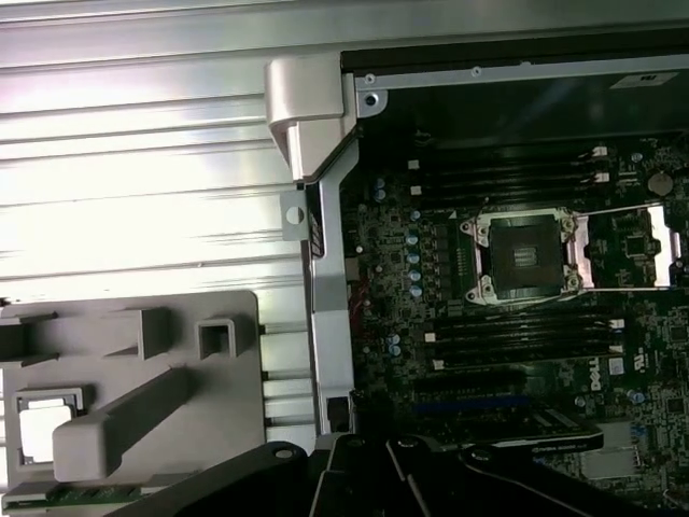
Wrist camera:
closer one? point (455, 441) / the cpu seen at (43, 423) point (455, 441)
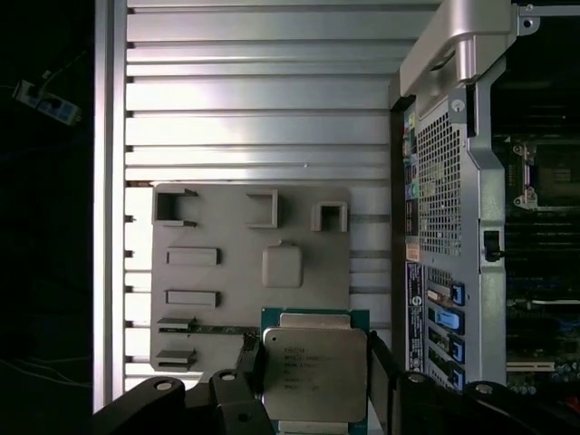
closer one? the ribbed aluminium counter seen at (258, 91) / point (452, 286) point (452, 286)
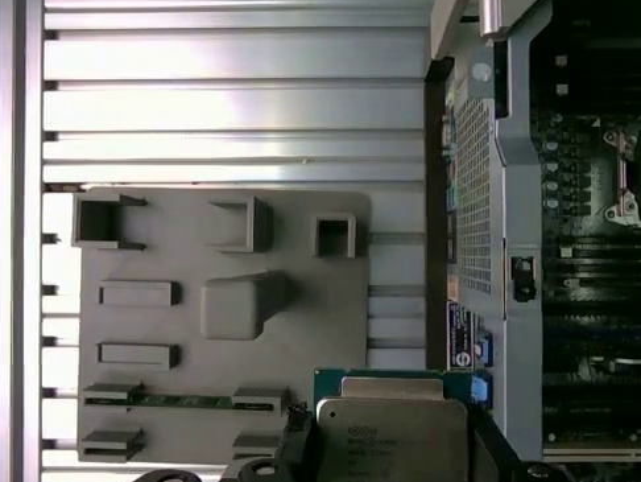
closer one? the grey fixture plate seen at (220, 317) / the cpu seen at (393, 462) cpu
